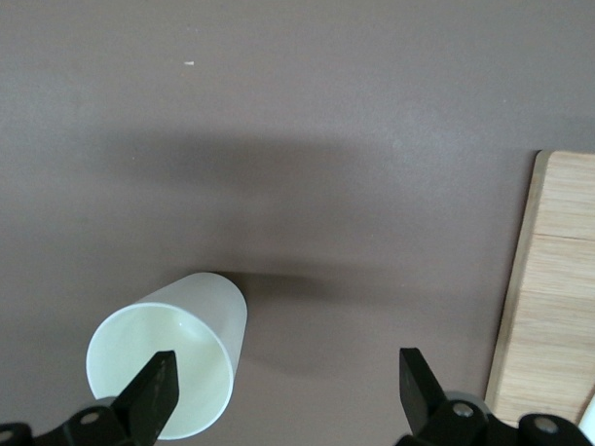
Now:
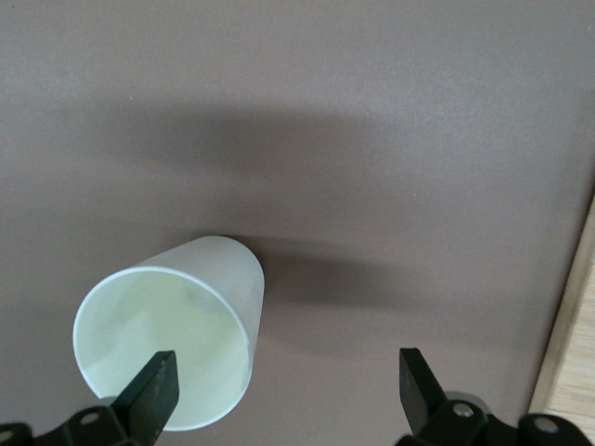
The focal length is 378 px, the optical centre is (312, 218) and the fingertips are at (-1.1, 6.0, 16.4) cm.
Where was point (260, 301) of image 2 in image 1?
[242, 329]
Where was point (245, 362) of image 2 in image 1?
[228, 382]
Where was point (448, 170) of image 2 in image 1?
[410, 196]
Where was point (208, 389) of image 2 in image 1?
[196, 404]
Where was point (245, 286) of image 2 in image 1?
[230, 317]
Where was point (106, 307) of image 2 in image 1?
[112, 337]
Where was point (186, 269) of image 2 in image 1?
[178, 303]
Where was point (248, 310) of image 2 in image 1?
[232, 337]
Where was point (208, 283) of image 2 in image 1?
[197, 315]
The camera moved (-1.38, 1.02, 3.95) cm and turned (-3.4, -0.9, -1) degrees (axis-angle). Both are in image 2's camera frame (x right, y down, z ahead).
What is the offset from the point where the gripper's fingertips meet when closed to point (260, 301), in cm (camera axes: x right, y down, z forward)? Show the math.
Same point in image 1: (242, 329)
Lens distortion: small
With the camera's turn undone = (242, 329) rotated by (3.4, 0.9, 1) degrees = (247, 304)
Disparity in x = 247 - 260 = -13 px
Pixels from centre = 247 - 312 = -65 px
Depth = (focal length * move right - pixels from centre * move ahead) / disparity = (378 * (-1.38) - (-65) * 3.95) / (-13) = (-521.64 - (-256.75)) / (-13) = -264.89 / (-13) = 20.4 cm
Right of the camera = (x - centre x) * depth / focal length = (260 - 312) * 20.4 / 378 = -2.8 cm
Down from the camera = (y - centre y) * depth / focal length = (301 - 218) * 20.4 / 378 = 4.5 cm
Offset = (right, down, depth) - fingertips = (-2.8, 4.5, 20.4) - (-1.1, 6.0, 16.4) = (-1.7, -1.5, 4.0) cm
Between the fingers? no
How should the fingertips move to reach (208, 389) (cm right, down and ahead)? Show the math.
Same point in image 1: (196, 404)
Lens distortion: small, but the shift is too small to rely on once the turn is undone
Depth: about 17.3 cm
Right of the camera = (x - centre x) * depth / focal length = (208 - 312) * 17.3 / 378 = -4.8 cm
Down from the camera = (y - centre y) * depth / focal length = (389 - 218) * 17.3 / 378 = 7.8 cm
Offset = (right, down, depth) - fingertips = (-4.8, 7.8, 17.3) - (-1.1, 6.0, 16.4) = (-3.7, 1.8, 0.9) cm
Between the fingers? no
